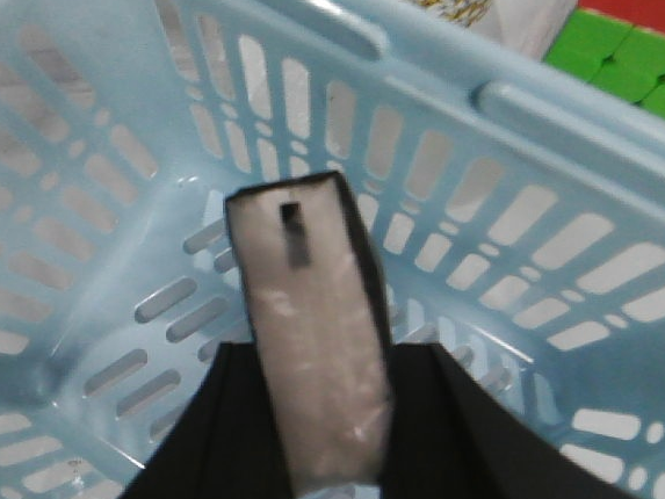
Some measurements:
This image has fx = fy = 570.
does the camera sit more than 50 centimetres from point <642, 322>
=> no
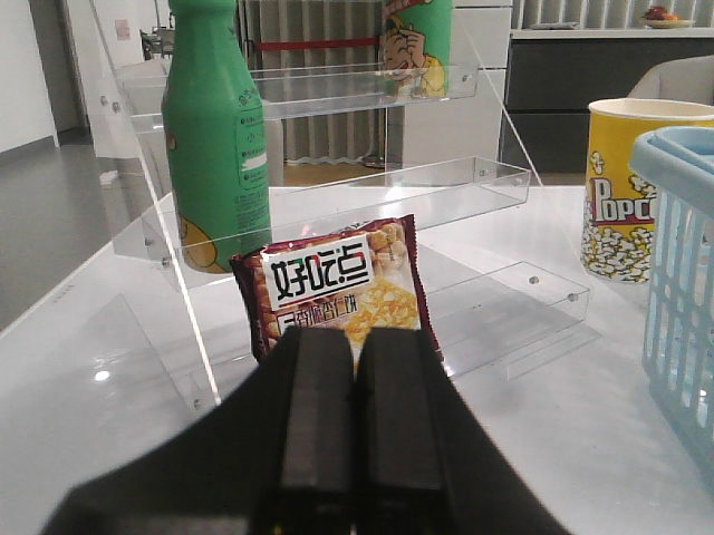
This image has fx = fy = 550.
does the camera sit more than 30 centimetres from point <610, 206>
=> yes
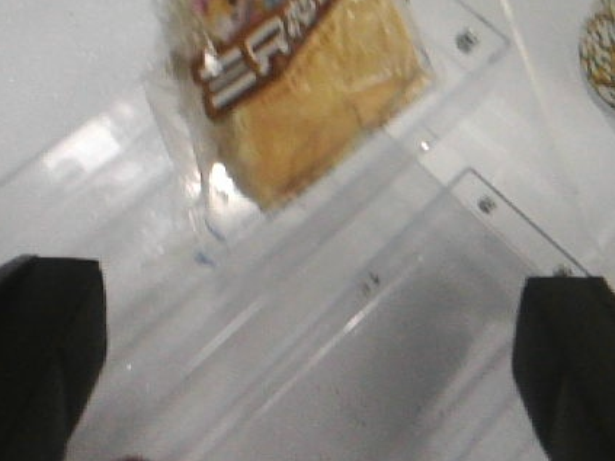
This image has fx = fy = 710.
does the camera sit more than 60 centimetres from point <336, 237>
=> no
